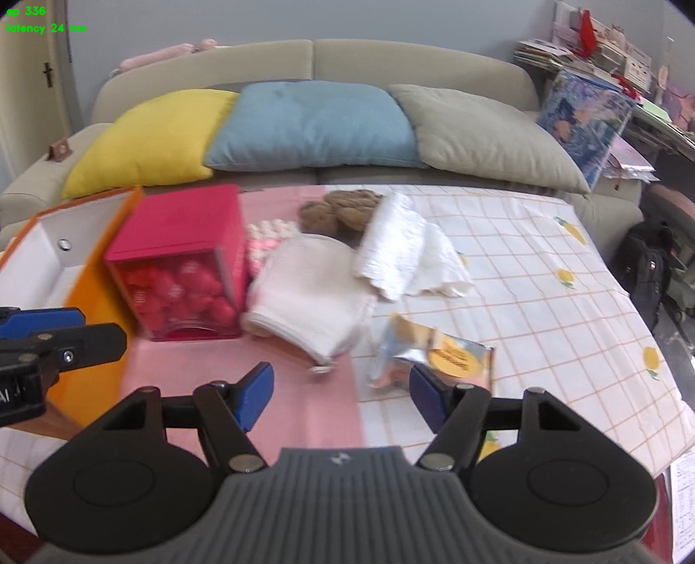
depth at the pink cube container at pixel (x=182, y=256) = 25.9 cm
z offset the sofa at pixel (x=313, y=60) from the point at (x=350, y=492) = 93.9 cm
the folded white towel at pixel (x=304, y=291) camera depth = 34.0 cm
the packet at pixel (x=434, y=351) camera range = 26.1 cm
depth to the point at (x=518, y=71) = 102.1 cm
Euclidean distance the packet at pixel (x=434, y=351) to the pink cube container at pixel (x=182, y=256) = 23.0 cm
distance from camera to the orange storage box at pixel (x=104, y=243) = 26.2 cm
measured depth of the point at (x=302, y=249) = 36.7 cm
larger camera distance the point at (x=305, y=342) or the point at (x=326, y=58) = the point at (x=326, y=58)
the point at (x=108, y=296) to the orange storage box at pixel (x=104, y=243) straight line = 5.5 cm
